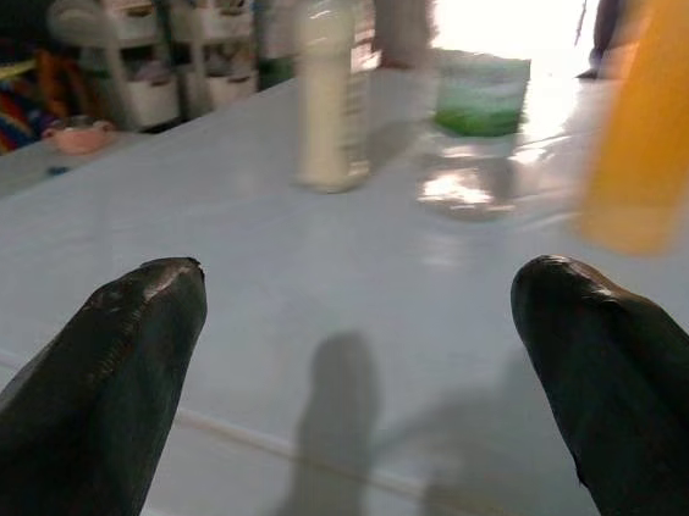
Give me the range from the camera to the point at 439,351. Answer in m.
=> That's 0.213 meters.
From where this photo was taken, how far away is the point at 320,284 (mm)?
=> 255 millimeters, roughly.
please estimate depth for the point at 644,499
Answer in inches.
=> Approximately 2.6 inches.
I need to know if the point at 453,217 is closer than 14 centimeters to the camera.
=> no
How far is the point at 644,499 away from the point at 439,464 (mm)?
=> ~107 millimeters
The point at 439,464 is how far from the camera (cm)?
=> 16.7 centimeters from the camera.
